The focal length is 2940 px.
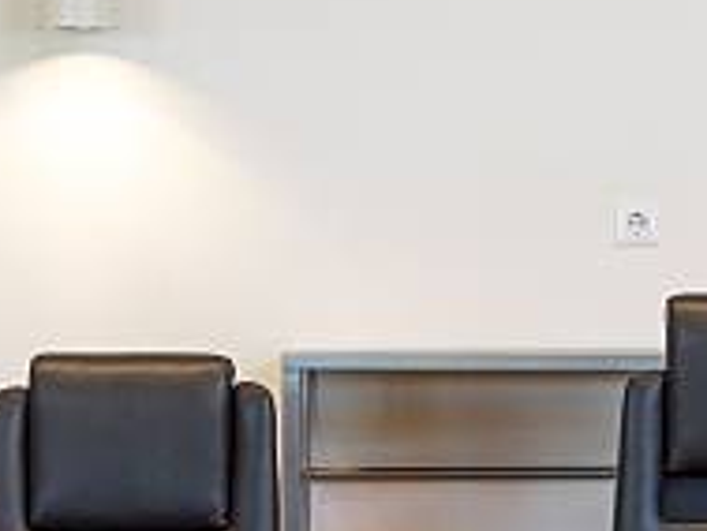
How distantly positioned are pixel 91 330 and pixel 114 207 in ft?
0.76

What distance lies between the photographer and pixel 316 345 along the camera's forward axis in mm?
5426

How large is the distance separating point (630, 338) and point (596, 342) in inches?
2.4

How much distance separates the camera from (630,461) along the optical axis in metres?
3.80

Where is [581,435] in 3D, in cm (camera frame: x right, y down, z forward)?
(42, 32, 544)

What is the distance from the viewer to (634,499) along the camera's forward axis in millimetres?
3804

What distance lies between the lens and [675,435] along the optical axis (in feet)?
12.4

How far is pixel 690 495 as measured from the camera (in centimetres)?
382

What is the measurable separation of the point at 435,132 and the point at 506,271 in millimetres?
285

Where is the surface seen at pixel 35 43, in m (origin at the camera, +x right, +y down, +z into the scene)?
(-0.57, -0.40, 5.42)

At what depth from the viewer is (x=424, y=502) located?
17.9 ft

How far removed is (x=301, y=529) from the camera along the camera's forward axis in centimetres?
539

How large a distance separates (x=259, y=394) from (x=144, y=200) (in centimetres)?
154

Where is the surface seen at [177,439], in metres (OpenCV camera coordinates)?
(-0.23, 0.23, 3.90)

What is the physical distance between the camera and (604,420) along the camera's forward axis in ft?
17.9

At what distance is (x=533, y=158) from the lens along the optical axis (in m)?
5.38
